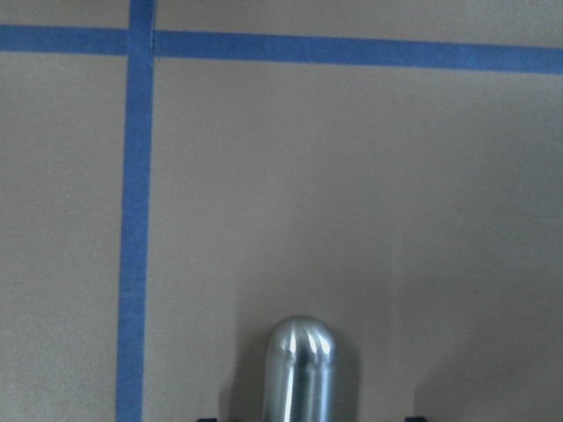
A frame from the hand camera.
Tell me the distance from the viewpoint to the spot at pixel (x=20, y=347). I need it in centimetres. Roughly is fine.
Approximately 15 cm.

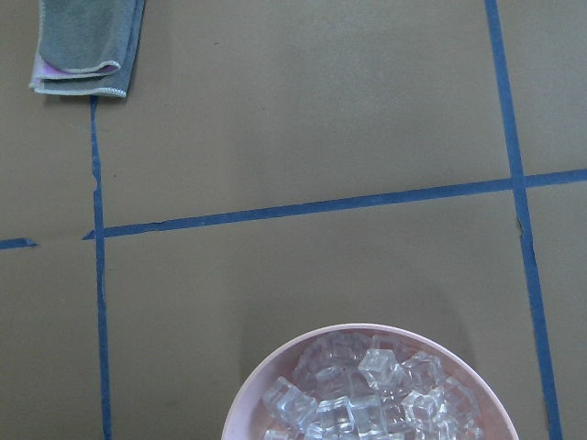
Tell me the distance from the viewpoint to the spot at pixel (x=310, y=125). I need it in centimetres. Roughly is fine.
Approximately 41 cm.

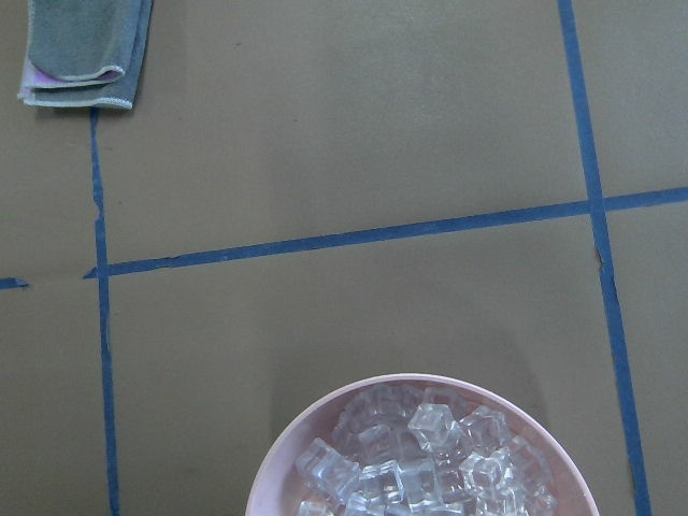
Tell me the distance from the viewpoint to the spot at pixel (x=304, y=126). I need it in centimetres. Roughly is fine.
Approximately 41 cm.

